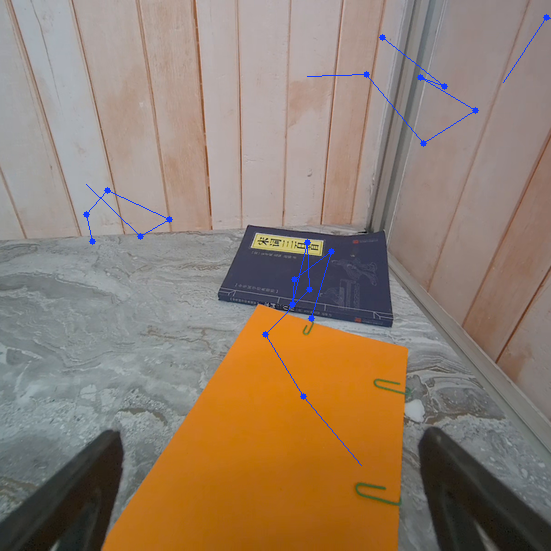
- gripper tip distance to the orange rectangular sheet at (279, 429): 5.5 inches
